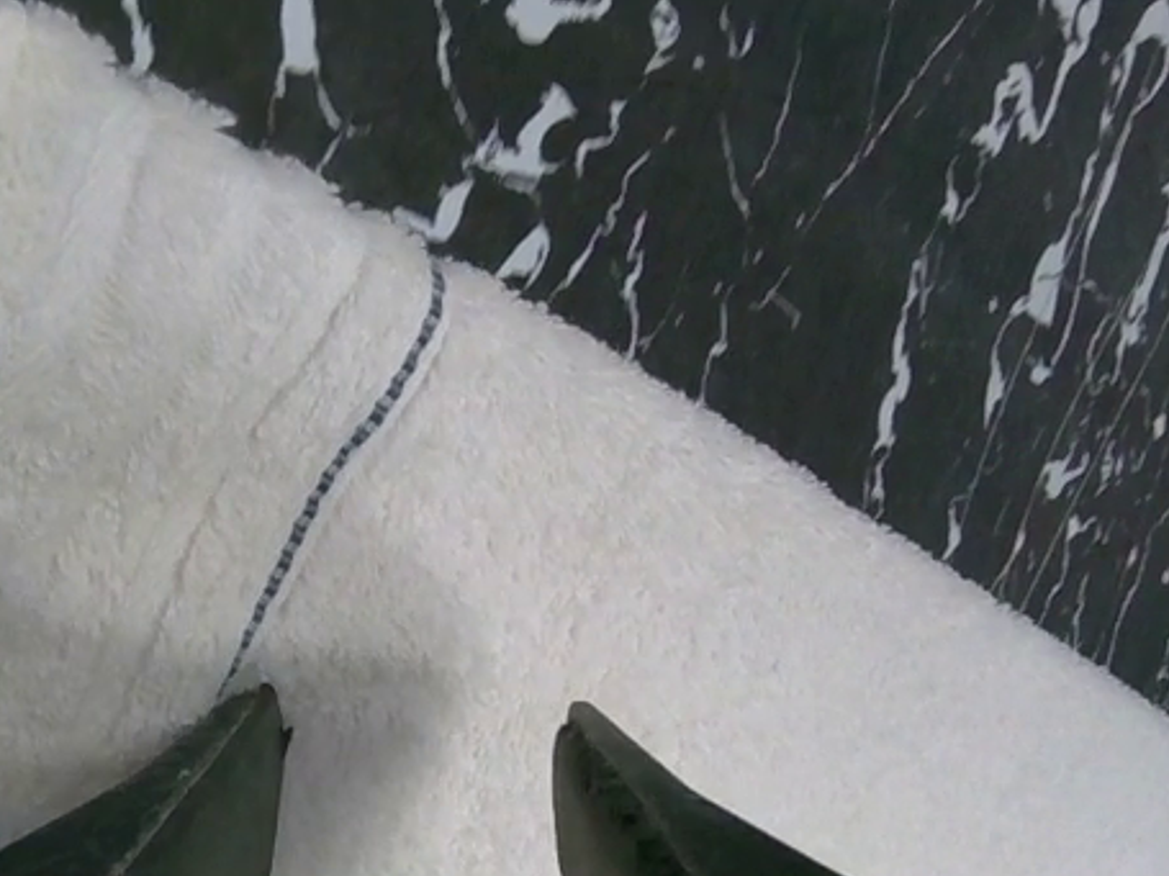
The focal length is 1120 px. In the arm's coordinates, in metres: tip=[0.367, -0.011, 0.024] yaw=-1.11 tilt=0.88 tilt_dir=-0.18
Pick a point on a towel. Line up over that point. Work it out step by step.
Towel: pixel (101, 450)
Where the gripper would land: (356, 708)
Error right in the picture ≈ -0.036 m
Error up in the picture ≈ 0.038 m
Picture right, in the arm's axes = (cos(yaw), sin(yaw)) = (cos(-1.11), sin(-1.11)) = (0.445, -0.896)
Picture up, in the arm's axes = (-sin(yaw), cos(yaw)) = (0.896, 0.445)
Move = error right × picture right + error up × picture up = -0.036 × (0.445, -0.896) + 0.038 × (0.896, 0.445) = (0.018, 0.049) m
New position = tip + move = (0.367, -0.011) + (0.018, 0.049) = (0.385, 0.038) m
Distance to move = √(0.018² + 0.049²) = 0.052 m
Lined up before the move (within 0.02 m)? 0.052 ≥ 0.02, so no
